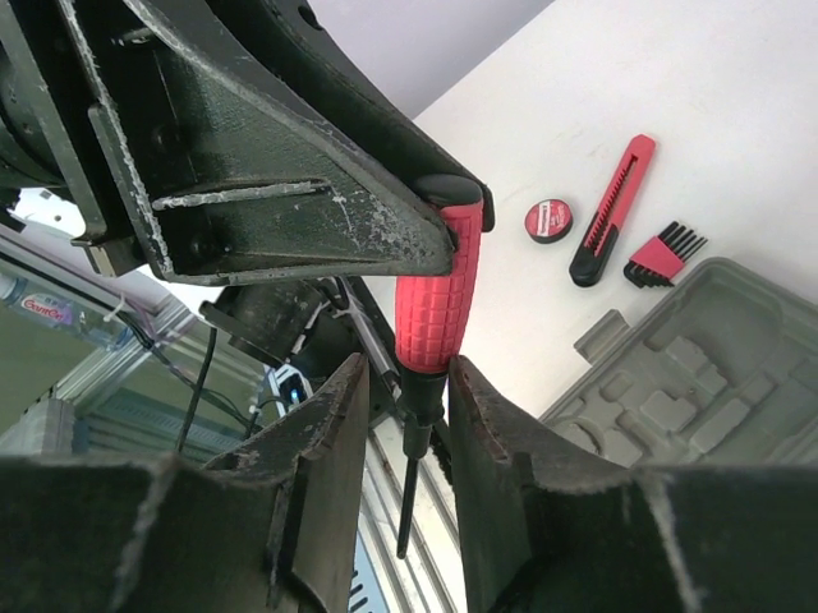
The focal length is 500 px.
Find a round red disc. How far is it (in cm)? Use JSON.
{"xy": [547, 220], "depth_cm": 45.8}
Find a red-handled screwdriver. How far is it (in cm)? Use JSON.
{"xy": [441, 293], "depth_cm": 12.9}
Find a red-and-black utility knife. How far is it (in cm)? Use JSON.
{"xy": [614, 211], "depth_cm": 42.8}
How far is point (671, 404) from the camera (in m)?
0.330
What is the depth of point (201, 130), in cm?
12.8
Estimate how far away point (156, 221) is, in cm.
13.0
